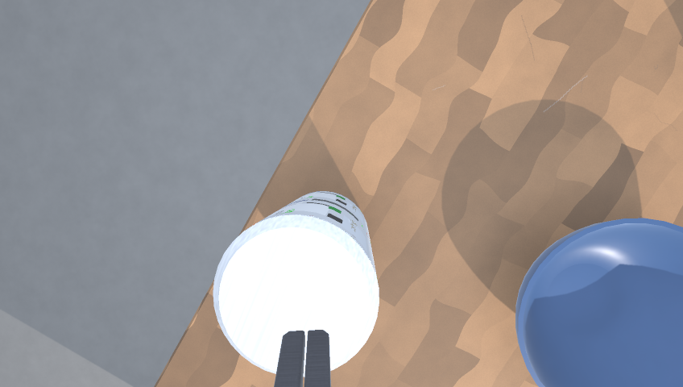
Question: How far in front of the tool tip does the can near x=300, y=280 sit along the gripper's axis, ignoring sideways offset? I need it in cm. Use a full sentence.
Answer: In the gripper's forward direction, the gap from the tips to the can near x=300, y=280 measures 2.4 centimetres.

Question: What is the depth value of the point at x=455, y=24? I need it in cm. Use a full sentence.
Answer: Looking through the camera, the point at x=455, y=24 is about 22.9 centimetres away.

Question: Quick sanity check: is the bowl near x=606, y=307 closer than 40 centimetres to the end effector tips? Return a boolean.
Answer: true

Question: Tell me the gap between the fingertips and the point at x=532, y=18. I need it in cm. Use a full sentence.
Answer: The distance from the fingertips to the point at x=532, y=18 is 25.1 centimetres.

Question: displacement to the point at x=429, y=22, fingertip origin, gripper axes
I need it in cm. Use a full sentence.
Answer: The gripper-frame move from the fingertips to the point at x=429, y=22 is 8.0 centimetres right, 8.0 centimetres up and 18.9 centimetres forward.

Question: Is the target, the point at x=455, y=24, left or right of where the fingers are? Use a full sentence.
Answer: To line up with the point at x=455, y=24, the gripper must shift right.

